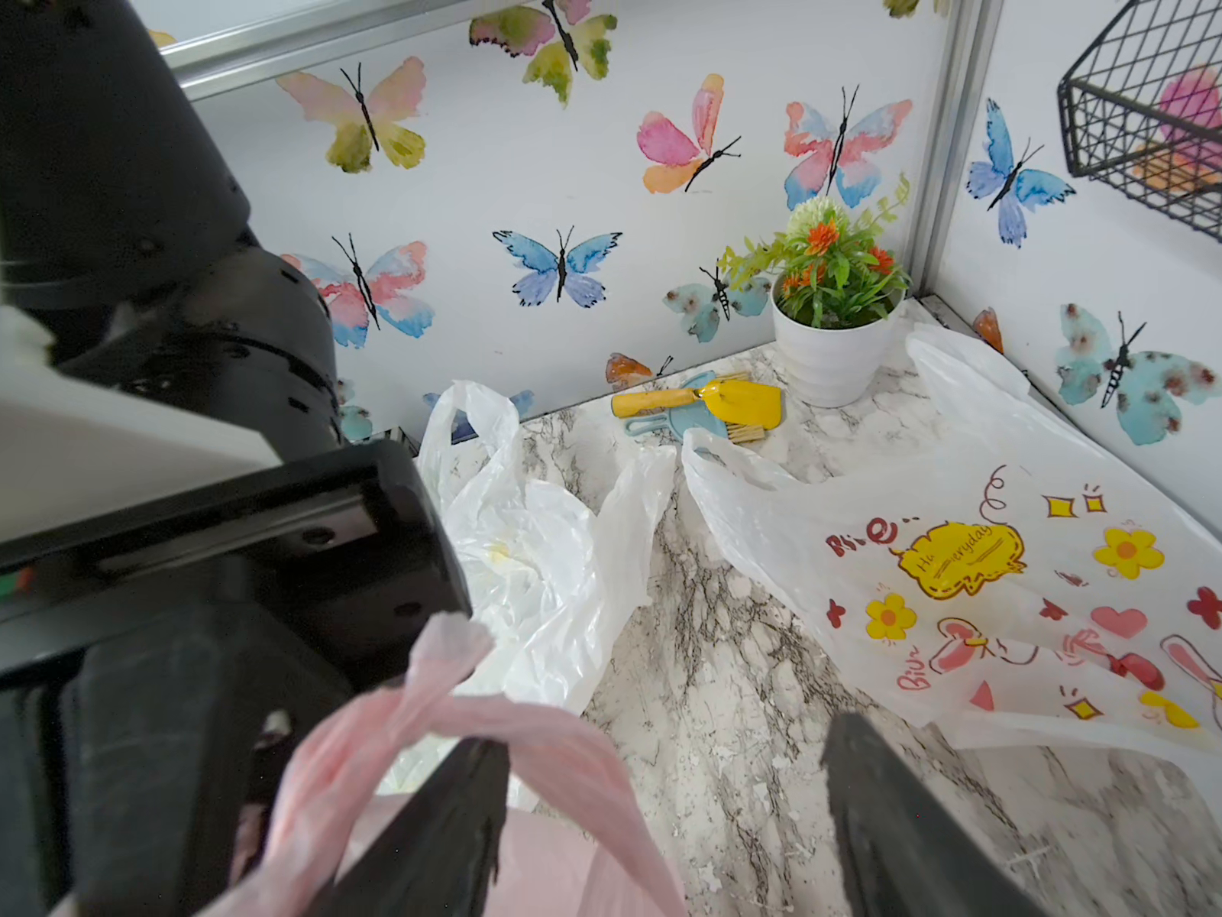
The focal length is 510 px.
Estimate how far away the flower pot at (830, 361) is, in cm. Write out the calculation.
True size ≈ 10.6 cm
Edge pixels: (782, 358), (888, 352)
Apparent size = √((888 - 782)² + (358 - 352)²) = 106 px
Distance from the camera = focal length × true size / apparent size = 510 × 10.6 / 106 = 51.0 cm
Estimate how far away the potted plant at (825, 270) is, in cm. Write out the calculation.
True size ≈ 16.9 cm
Edge pixels: (792, 214), (880, 364)
Apparent size = √((880 - 792)² + (364 - 214)²) = 174 px
Distance from the camera = focal length × true size / apparent size = 510 × 16.9 / 174 = 49.5 cm
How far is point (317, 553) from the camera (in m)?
0.103
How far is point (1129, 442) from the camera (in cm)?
48.1
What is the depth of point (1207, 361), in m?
0.400
